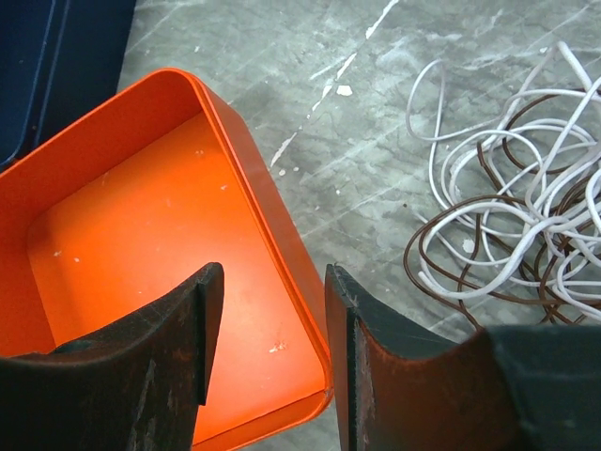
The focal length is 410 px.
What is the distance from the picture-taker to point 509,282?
0.21m

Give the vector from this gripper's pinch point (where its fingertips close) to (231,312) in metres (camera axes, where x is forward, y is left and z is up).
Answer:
(0.092, 0.031, -0.034)

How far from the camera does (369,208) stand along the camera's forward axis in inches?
9.04

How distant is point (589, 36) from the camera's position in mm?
211

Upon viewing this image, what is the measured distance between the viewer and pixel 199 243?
0.823ft

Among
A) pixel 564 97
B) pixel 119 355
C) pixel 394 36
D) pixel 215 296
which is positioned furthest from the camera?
pixel 394 36

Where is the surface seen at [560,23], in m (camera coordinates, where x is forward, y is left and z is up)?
(0.215, -0.136, 0.106)

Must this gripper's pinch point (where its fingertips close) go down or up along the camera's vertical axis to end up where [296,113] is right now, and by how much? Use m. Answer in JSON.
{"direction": "up", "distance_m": 0.086}

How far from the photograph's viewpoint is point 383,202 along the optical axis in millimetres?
228

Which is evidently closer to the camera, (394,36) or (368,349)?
(368,349)

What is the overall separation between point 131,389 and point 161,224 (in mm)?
206

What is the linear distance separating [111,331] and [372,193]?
0.17 metres

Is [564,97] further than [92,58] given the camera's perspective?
No

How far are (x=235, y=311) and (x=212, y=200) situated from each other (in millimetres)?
69

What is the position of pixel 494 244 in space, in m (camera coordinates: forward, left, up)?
(0.211, -0.099, -0.010)

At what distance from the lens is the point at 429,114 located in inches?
8.91

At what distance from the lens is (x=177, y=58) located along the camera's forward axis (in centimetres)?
27.0

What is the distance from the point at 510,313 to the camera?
207mm

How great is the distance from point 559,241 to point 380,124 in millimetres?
108

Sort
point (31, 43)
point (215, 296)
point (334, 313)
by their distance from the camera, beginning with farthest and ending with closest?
1. point (31, 43)
2. point (215, 296)
3. point (334, 313)

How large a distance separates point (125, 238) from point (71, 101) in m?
0.09

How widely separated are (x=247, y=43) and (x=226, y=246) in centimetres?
13.0

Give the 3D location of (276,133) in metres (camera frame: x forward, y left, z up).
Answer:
(0.247, 0.015, 0.056)

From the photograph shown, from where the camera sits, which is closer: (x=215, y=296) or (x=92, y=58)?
(x=215, y=296)

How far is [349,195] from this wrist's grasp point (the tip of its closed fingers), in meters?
0.10

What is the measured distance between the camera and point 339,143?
237 millimetres

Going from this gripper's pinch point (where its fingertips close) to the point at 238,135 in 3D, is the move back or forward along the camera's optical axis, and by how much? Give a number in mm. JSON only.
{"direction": "forward", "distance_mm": 69}
